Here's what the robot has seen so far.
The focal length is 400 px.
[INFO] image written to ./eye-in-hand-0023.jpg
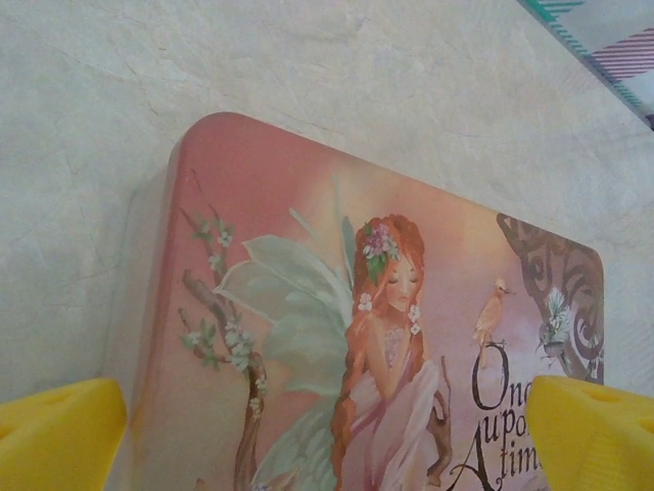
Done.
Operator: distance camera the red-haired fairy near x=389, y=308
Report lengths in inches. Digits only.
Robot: 5.2
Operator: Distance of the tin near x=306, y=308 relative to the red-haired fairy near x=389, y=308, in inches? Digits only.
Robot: 1.3
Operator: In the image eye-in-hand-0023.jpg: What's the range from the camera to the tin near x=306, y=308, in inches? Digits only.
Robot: 4.4
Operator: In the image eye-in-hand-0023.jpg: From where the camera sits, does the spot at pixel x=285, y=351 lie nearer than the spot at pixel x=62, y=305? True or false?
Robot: True.
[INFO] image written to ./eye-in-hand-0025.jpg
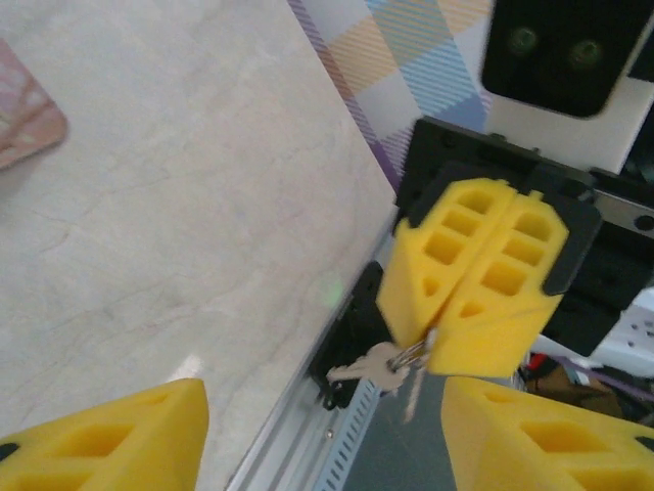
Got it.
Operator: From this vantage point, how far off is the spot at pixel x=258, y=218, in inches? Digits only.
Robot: 17.1
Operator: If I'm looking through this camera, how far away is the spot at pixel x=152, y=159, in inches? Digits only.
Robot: 14.0
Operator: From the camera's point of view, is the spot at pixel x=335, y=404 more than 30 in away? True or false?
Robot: False.
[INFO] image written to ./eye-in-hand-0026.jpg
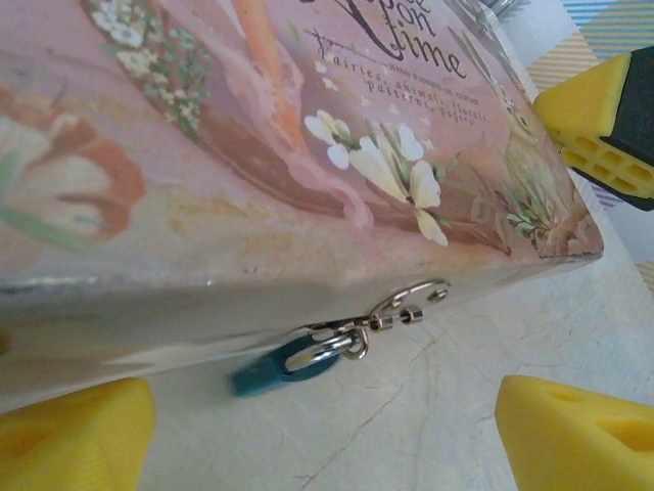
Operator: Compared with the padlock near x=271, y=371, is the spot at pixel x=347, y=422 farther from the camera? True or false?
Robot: True.
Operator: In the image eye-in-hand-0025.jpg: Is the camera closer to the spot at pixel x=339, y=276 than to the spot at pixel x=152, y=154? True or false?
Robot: False.
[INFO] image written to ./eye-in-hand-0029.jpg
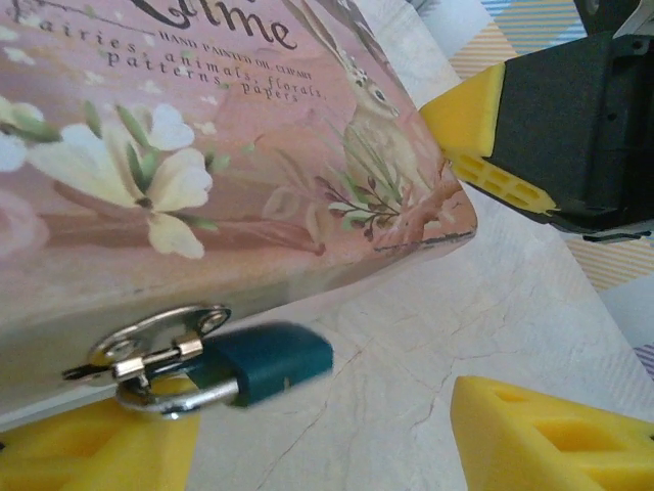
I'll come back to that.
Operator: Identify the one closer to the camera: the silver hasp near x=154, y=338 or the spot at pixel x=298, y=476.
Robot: silver hasp near x=154, y=338
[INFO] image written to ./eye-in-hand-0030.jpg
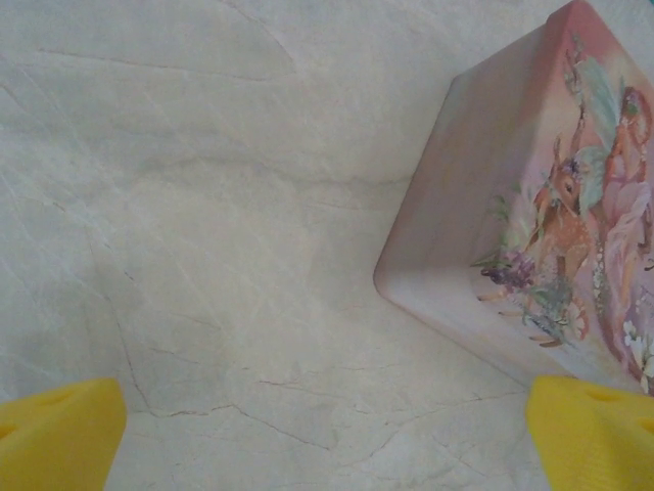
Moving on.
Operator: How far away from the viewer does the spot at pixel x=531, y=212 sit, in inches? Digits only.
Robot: 6.6
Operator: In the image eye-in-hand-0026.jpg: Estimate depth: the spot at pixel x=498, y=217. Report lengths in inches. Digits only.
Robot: 4.3
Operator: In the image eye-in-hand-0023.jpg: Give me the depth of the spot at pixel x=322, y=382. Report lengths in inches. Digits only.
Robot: 4.5
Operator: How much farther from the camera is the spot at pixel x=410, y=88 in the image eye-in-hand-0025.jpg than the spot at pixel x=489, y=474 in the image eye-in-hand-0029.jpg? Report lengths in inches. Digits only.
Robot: 21.7
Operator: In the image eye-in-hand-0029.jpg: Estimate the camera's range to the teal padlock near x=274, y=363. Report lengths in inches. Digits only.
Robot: 2.5
